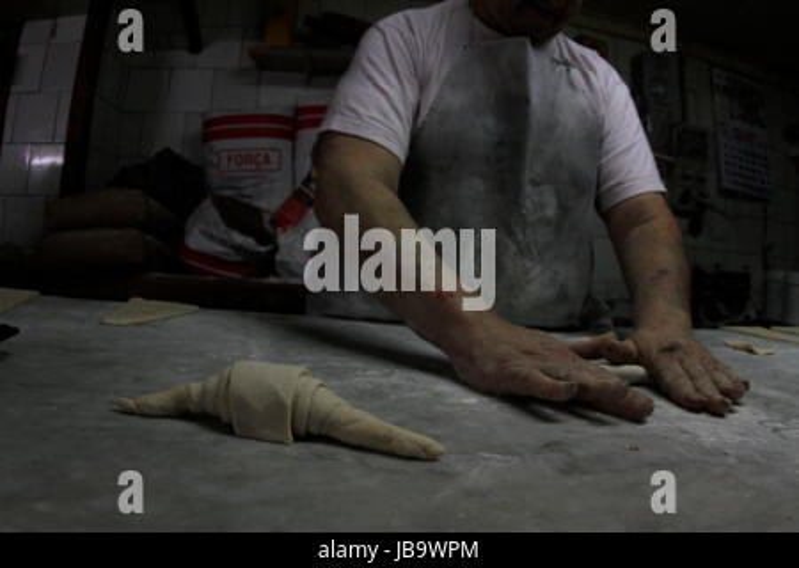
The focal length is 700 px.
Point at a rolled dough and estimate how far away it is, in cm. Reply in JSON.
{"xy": [281, 410], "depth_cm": 40.4}
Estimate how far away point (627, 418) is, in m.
0.47
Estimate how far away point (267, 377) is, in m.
0.42
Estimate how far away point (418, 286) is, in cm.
55.6
